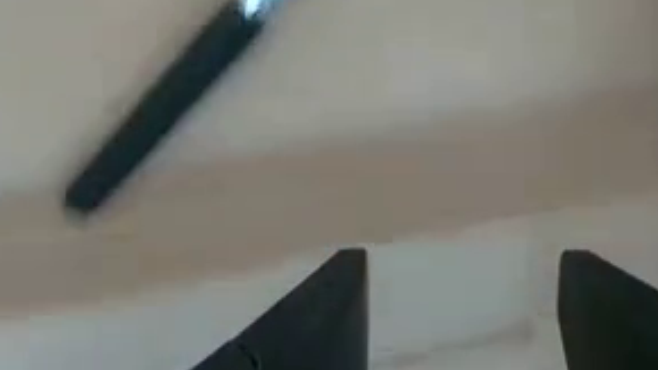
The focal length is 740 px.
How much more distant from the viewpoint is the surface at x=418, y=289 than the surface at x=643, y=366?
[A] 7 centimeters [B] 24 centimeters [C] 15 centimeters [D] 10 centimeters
C
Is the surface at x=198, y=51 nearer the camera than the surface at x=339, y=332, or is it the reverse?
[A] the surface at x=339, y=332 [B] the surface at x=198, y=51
A
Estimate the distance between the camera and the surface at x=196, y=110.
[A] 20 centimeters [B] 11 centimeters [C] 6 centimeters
A
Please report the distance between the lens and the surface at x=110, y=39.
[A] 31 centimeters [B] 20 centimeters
B
